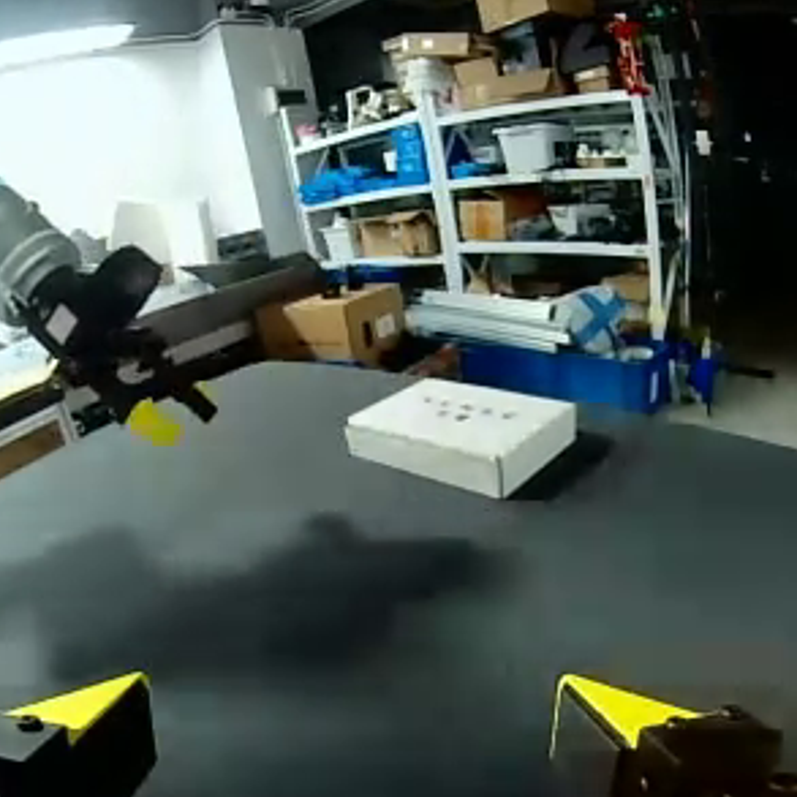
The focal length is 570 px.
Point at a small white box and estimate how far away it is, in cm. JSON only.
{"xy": [461, 433], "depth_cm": 55.1}
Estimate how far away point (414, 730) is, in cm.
30.5
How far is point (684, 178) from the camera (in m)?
2.234
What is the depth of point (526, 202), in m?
2.635
